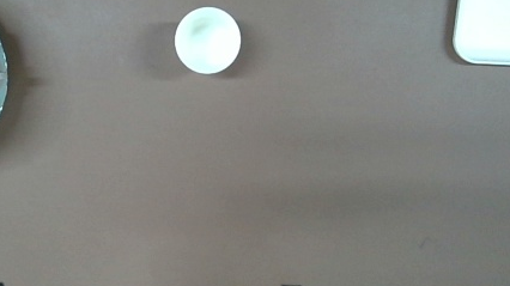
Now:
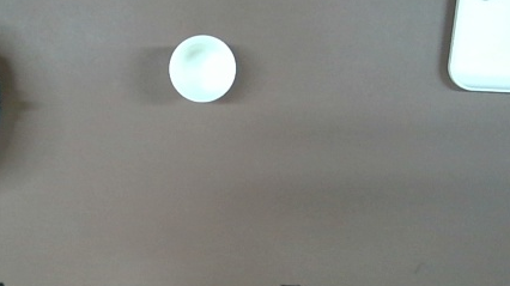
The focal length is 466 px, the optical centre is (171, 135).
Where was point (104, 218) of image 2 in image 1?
[111, 193]
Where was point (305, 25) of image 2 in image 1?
[310, 0]
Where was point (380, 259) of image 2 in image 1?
[385, 233]
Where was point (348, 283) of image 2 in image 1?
[354, 257]
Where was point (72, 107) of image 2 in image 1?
[79, 83]
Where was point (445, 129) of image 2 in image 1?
[450, 103]
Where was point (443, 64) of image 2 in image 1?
[448, 37]
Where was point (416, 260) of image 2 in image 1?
[421, 235]
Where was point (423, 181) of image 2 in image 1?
[428, 155]
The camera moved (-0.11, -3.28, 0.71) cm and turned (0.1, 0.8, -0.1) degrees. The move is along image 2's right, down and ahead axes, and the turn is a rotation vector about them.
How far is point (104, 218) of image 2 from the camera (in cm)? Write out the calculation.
Same point in image 1: (111, 193)
Lens distortion: small
With the camera's turn undone = (111, 193) rotated by (-0.1, -0.8, 0.1) degrees = (104, 194)
Disparity in y = 194 - 218 = -24 px
Pixels from centre = 194 - 135 = 59 px
Depth = (focal length * move down - pixels from centre * move ahead) / disparity = (466 * (-3.28) - 59 * 0.71) / (-24) = (-1528.48 - 41.89) / (-24) = -1570.37 / (-24) = 65.4 cm
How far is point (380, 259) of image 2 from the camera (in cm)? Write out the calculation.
Same point in image 1: (385, 233)
Lens distortion: small
With the camera's turn undone = (385, 233) rotated by (-0.1, -0.8, 0.1) degrees = (377, 234)
Disparity in y = 234 - 259 = -25 px
Pixels from centre = 234 - 135 = 99 px
Depth = (focal length * move down - pixels from centre * move ahead) / disparity = (466 * (-3.28) - 99 * 0.71) / (-25) = (-1528.48 - 70.29) / (-25) = -1598.77 / (-25) = 64.0 cm
